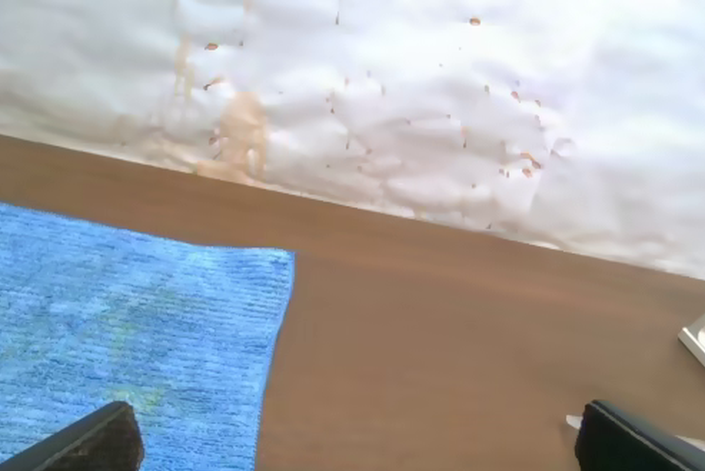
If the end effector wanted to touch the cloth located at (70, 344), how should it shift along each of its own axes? 20.0 cm left, 11.7 cm down and 17.1 cm forward
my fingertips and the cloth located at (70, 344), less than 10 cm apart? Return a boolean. False
